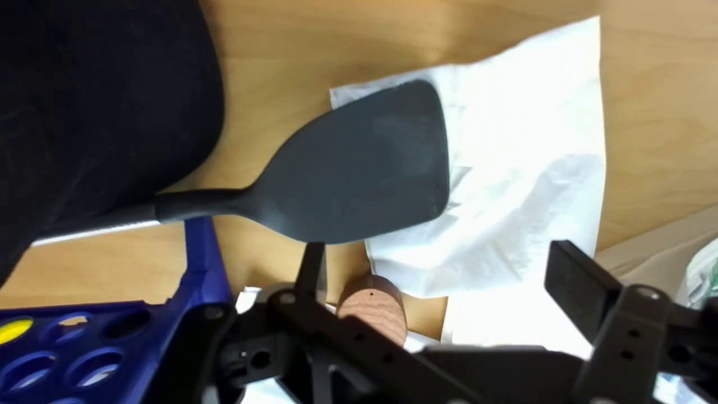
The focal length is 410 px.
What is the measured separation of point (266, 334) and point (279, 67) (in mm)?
173

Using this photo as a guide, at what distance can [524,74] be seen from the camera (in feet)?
0.769

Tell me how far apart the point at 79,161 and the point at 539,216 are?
0.897 ft

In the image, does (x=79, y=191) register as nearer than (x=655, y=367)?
No

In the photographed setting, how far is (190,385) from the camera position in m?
0.083

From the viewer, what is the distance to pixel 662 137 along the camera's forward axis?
0.852 ft

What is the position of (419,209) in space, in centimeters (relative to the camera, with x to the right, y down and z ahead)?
(3.8, 0.3, 26.6)

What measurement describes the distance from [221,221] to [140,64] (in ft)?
0.362

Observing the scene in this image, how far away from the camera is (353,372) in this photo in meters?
0.083

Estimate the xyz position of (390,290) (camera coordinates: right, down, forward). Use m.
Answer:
(0.020, 0.058, 0.280)

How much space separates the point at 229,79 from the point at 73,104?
7.9cm

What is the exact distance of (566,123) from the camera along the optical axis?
0.248 m

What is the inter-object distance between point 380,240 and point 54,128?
0.607ft

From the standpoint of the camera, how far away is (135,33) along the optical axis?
20.3cm

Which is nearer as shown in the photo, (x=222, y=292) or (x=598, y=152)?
(x=598, y=152)

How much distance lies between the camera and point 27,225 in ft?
0.632

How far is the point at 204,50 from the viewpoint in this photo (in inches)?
8.63

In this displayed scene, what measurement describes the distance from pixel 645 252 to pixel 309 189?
22.6cm

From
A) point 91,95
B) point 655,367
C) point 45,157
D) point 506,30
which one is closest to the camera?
point 655,367

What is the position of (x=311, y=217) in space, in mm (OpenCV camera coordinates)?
(-29, 8, 241)

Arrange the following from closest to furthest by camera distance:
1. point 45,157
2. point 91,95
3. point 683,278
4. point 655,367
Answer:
1. point 655,367
2. point 45,157
3. point 91,95
4. point 683,278

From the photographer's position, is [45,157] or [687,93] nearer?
[45,157]

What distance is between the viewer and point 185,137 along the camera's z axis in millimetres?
240
